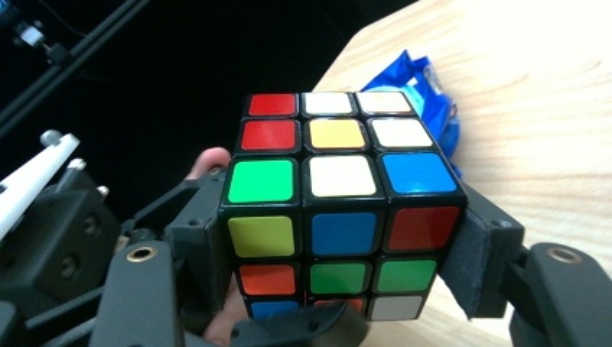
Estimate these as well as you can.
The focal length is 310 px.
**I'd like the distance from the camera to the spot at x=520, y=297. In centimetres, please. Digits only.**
6.5

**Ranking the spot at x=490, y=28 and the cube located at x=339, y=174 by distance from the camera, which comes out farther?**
spot at x=490, y=28

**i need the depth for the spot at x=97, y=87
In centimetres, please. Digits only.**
93.5

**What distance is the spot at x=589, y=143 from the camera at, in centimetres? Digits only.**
17.9

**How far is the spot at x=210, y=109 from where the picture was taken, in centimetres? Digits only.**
111.1

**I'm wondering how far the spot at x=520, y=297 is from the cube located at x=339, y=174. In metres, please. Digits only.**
0.046

